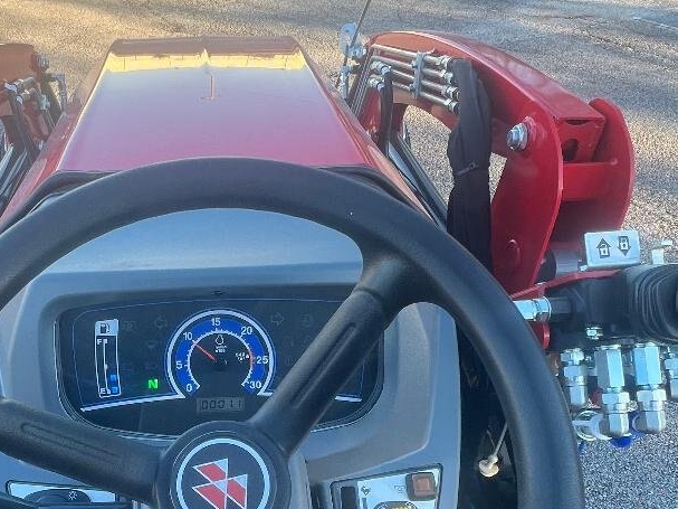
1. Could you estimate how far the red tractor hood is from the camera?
4.8ft
